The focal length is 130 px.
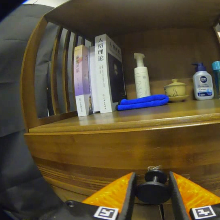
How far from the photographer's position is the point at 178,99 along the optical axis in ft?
1.19

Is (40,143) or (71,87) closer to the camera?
(40,143)

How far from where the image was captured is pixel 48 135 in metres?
0.20

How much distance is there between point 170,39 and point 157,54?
10.1 cm

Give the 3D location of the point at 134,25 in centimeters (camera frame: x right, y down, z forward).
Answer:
(5.9, -39.2, 42.8)

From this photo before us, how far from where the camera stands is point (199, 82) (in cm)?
33.1

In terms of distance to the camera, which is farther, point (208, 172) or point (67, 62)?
point (67, 62)

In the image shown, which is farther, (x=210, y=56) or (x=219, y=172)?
(x=210, y=56)

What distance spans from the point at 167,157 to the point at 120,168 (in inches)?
2.38

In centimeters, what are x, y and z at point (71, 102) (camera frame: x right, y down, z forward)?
(-12.5, -2.8, 41.7)

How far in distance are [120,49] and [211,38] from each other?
0.38 meters

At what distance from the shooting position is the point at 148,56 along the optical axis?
1.546 ft

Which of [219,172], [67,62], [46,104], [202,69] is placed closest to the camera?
[219,172]

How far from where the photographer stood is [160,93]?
1.542 feet

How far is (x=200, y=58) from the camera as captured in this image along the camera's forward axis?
38.3 centimetres

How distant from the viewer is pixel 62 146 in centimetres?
18.5

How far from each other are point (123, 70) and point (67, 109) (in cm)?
27.9

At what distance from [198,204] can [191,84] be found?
47.2cm

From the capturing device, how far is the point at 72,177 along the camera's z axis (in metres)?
0.19

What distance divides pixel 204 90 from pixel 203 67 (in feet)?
0.29

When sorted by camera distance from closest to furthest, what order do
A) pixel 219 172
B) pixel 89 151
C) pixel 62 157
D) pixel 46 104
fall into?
pixel 219 172
pixel 89 151
pixel 62 157
pixel 46 104

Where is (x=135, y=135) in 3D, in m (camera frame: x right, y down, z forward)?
(0.025, 0.031, 0.132)

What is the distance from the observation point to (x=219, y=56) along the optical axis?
13.54 inches
